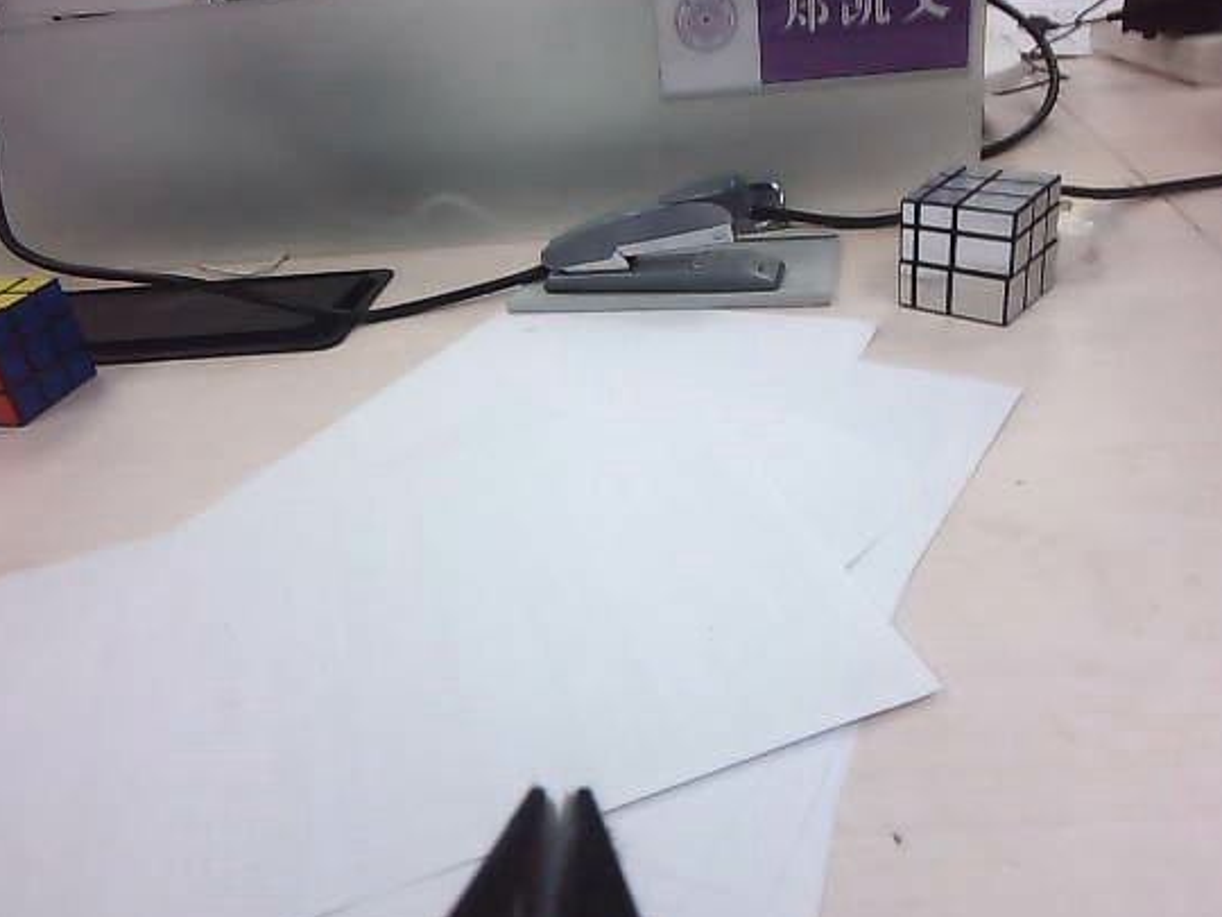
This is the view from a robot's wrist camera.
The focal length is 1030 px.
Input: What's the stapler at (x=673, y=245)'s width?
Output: 5.4 cm
